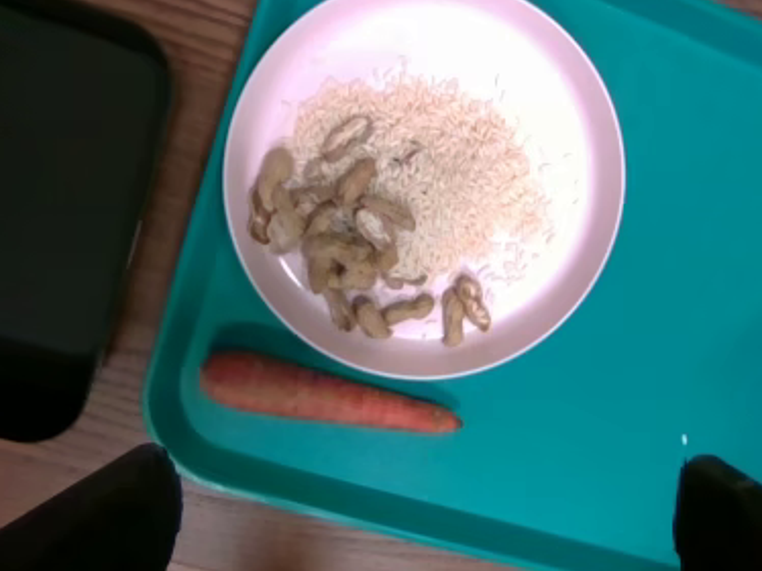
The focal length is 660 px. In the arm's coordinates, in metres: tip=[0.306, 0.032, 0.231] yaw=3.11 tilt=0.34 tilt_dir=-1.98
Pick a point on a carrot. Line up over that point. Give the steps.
Carrot: at (253, 384)
Going straight down, the gripper lands at: (366, 256)
Gap right in the image ≈ -0.052 m
Gap up in the image ≈ -0.060 m
Image right, in the arm's axes = (cos(yaw), sin(yaw)) = (cos(3.11), sin(3.11)) = (-1.000, 0.032)
Image up, in the arm's axes = (-sin(yaw), cos(yaw)) = (-0.032, -1.000)
Move = gap right × image right + gap up × image up = -0.052 × (-1.000, 0.032) + (-0.060) × (-0.032, -1.000) = (0.054, 0.058) m
New position = tip + move = (0.306, 0.032) + (0.054, 0.058) = (0.360, 0.090) m
Length of the move = √(0.054² + 0.058²) = 0.079 m
Lined up before moving (within 0.02 m)? 0.079 ≥ 0.02, so no
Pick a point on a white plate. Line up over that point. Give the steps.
White plate: at (439, 27)
Going straight down, the gripper lands at: (366, 256)
Gap right in the image ≈ 0.034 m
Gap up in the image ≈ 0.105 m
Image right, in the arm's axes = (cos(yaw), sin(yaw)) = (cos(3.11), sin(3.11)) = (-1.000, 0.032)
Image up, in the arm's axes = (-sin(yaw), cos(yaw)) = (-0.032, -1.000)
Move = gap right × image right + gap up × image up = 0.034 × (-1.000, 0.032) + 0.105 × (-0.032, -1.000) = (-0.037, -0.104) m
New position = tip + move = (0.306, 0.032) + (-0.037, -0.104) = (0.269, -0.072) m
Length of the move = √((-0.037)² + (-0.104)²) = 0.110 m
Lined up before moving (within 0.02 m)? 0.110 ≥ 0.02, so no
